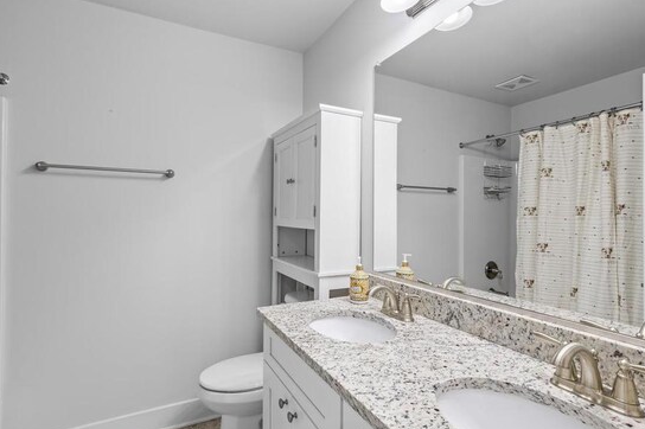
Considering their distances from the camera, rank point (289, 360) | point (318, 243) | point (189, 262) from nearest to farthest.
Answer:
point (289, 360)
point (318, 243)
point (189, 262)

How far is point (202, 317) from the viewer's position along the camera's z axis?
2006 millimetres

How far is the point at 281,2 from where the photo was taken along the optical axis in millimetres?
1814

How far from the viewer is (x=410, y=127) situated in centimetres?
144

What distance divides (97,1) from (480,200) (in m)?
2.17

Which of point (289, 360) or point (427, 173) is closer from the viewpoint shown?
point (289, 360)

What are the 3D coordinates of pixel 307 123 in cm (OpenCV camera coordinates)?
(-8, -49, 178)

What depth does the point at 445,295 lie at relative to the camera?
1.23 m

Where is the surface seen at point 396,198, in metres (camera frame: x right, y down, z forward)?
(0.33, -0.07, 1.50)

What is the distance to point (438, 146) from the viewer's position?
4.32ft

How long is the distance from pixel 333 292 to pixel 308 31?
5.26 ft

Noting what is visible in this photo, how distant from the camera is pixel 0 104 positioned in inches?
59.9

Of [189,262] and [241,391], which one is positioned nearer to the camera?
[241,391]

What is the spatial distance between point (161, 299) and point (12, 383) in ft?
2.50

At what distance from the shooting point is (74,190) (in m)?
1.70

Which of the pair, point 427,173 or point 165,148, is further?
point 165,148

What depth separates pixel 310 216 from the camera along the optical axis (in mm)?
1740

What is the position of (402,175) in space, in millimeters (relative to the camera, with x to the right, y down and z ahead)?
(346, -167, 1464)

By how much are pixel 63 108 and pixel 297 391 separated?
182 centimetres

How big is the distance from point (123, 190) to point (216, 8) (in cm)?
115

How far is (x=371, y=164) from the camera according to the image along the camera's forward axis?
169 centimetres

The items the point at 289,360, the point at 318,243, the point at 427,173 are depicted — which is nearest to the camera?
the point at 289,360

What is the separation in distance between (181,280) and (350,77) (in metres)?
1.53
